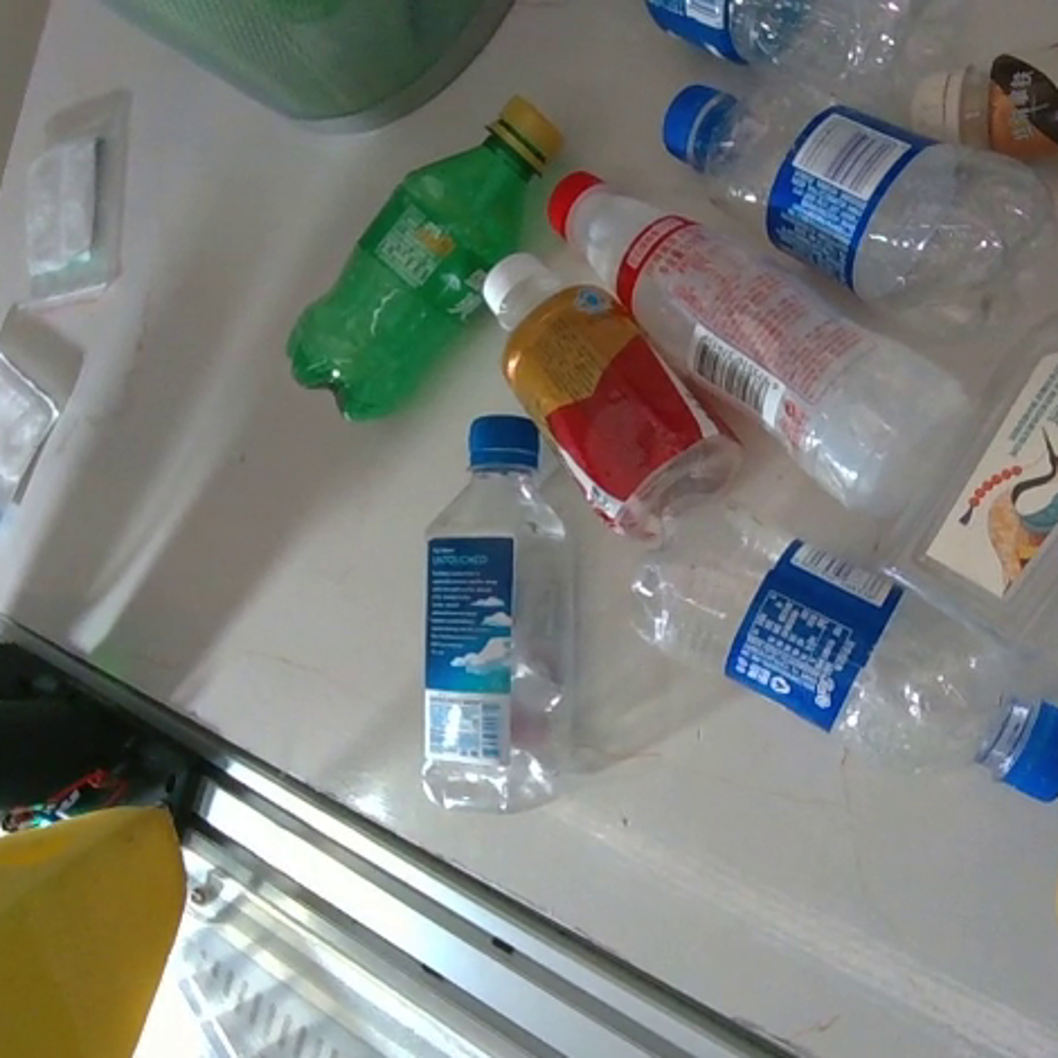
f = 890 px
estimated width of the green bottle at pixel [377, 332] = 5.4 cm.
the green bottle at pixel [377, 332] longest dimension = 15.3 cm.
the blue-capped bottle at pixel [933, 230] span across = 5.3 cm.
